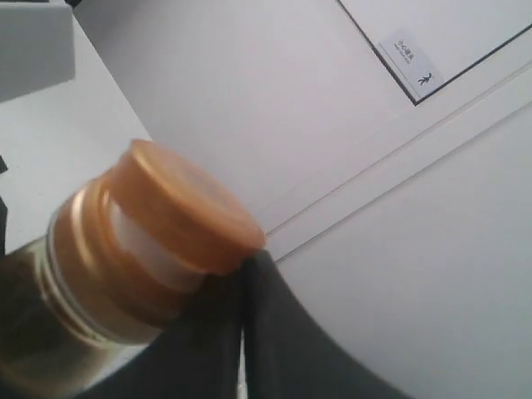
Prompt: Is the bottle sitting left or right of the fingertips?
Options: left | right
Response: left

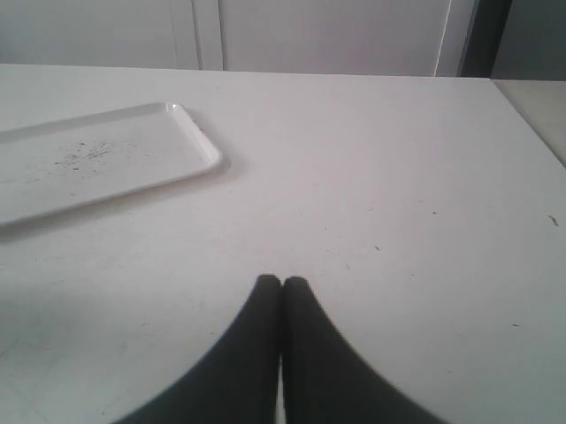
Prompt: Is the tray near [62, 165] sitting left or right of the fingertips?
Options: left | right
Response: left

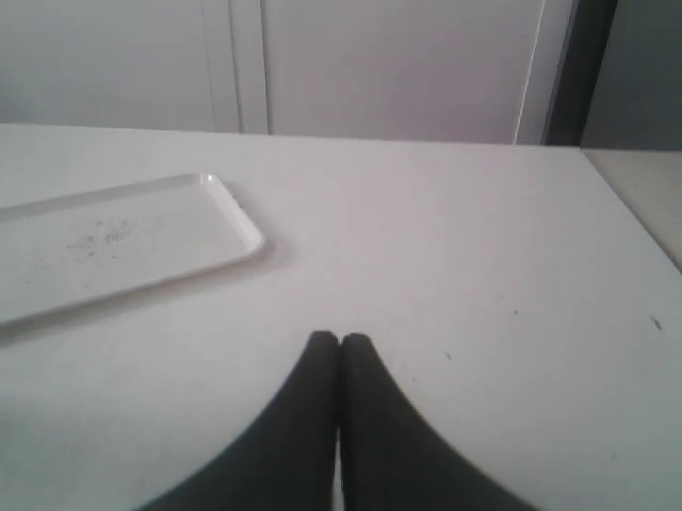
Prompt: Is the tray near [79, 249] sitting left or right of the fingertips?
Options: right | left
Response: left

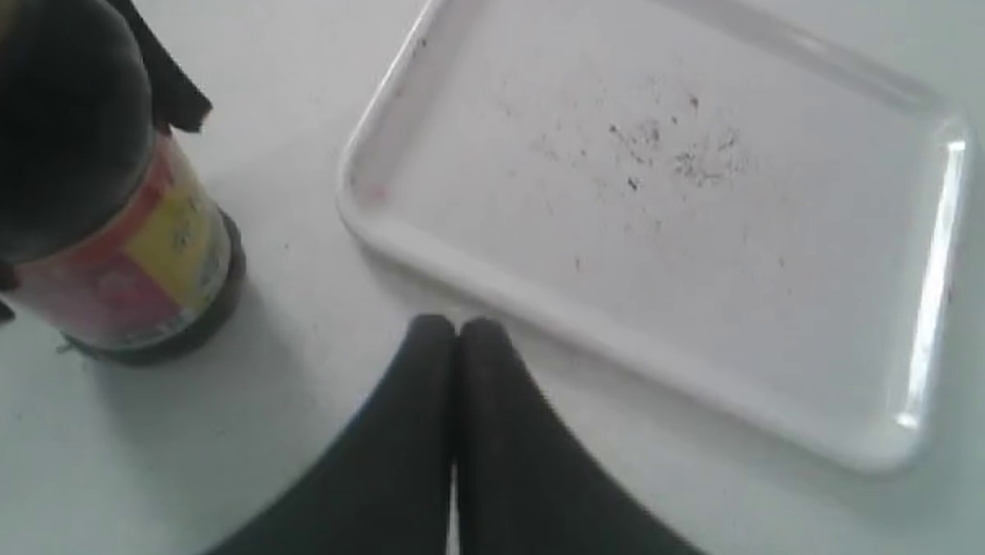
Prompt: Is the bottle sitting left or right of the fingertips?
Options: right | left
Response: left

